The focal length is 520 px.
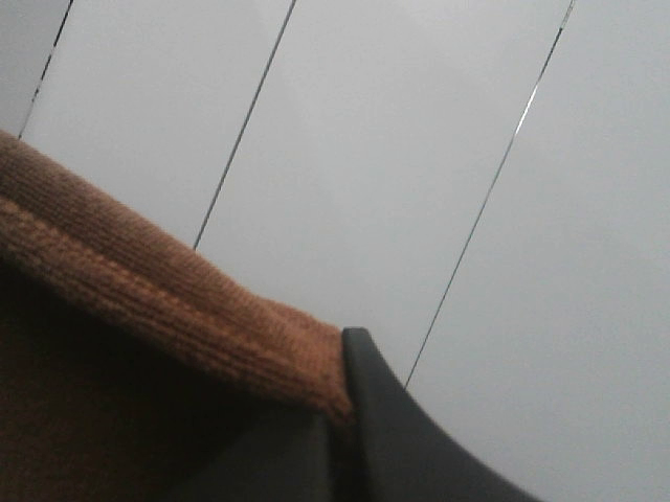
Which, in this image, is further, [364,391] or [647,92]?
[647,92]

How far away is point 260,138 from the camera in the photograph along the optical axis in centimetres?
75.4

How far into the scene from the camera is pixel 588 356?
0.71 meters

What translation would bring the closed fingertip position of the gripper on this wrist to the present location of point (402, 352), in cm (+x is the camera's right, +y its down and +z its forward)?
(9.5, 13.8, 61.7)

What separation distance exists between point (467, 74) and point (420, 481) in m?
0.72

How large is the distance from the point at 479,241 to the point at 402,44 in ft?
0.95

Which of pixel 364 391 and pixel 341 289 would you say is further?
pixel 341 289

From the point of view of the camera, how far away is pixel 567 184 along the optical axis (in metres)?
0.70

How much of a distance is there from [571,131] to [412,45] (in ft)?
0.79

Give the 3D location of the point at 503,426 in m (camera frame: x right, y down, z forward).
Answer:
(0.230, 0.265, 0.725)

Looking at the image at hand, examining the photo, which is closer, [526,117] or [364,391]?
[364,391]

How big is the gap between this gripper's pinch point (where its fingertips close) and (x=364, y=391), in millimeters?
32

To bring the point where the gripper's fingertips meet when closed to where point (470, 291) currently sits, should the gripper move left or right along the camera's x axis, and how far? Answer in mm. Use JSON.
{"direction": "right", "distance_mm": 187}

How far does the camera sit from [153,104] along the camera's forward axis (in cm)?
77.2

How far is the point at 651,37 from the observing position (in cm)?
68.4

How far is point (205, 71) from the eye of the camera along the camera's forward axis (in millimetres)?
759

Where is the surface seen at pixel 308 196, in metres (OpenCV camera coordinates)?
(-0.038, -0.053, 0.746)

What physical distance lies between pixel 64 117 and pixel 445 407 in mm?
700

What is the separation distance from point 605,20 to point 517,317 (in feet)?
1.34

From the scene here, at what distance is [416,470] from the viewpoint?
0.07m

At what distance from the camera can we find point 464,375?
73.0 centimetres

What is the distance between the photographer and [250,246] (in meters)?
0.76

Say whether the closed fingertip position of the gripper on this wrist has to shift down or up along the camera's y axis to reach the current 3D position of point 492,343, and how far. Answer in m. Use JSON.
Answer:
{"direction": "down", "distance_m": 0.121}

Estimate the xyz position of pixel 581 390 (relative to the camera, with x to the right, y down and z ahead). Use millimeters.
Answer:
(331, 212, 711)
